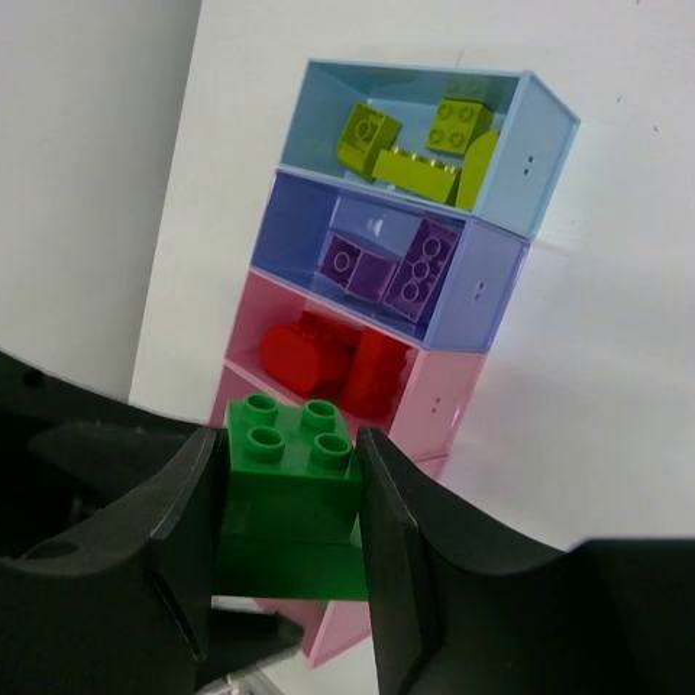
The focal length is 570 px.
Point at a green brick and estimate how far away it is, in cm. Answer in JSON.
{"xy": [369, 131], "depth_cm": 40.4}
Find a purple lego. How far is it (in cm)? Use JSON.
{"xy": [359, 268], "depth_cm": 38.4}
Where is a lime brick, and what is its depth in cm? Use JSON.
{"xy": [459, 122], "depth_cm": 35.9}
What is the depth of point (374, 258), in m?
0.385
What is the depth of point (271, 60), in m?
0.517
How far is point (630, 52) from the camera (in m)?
0.312
